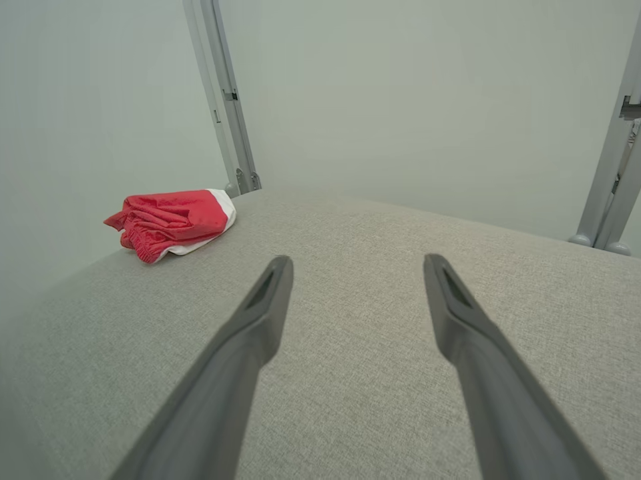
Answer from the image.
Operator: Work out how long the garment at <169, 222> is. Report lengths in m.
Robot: Looks like 0.156 m.
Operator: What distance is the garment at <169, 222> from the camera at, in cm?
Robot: I'd say 44.5 cm.
